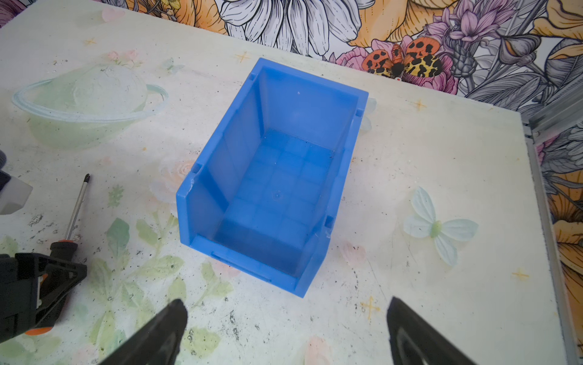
the blue bin at (260, 193) breadth ... 15.2 centimetres
the blue bin at (260, 193) z distance from camera ... 32.0 centimetres
the screwdriver at (63, 248) distance to camera ... 26.2 centimetres
